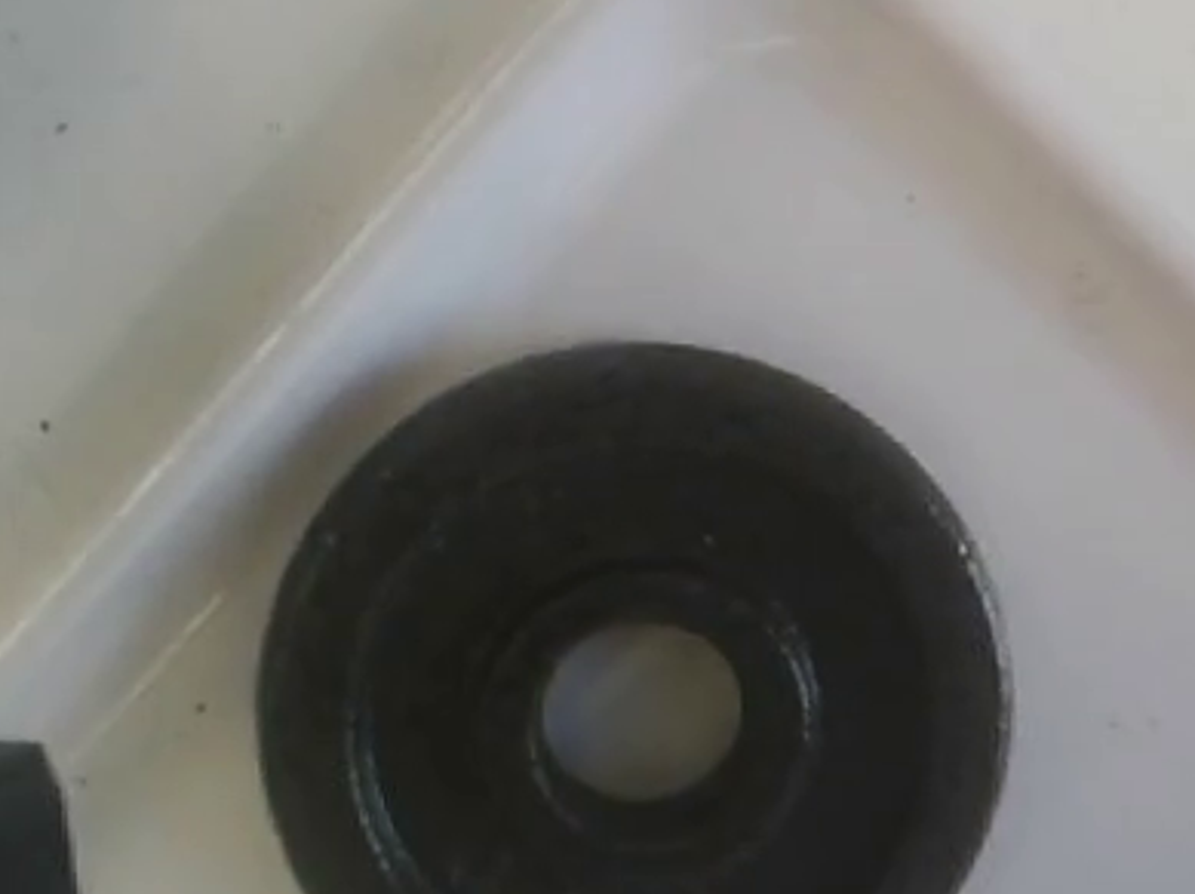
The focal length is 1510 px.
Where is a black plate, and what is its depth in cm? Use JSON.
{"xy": [631, 705], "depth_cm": 17.9}
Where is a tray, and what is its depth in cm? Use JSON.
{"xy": [1119, 462], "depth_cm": 18.6}
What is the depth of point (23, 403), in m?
0.17
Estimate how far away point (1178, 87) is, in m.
0.18
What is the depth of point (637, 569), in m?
0.17
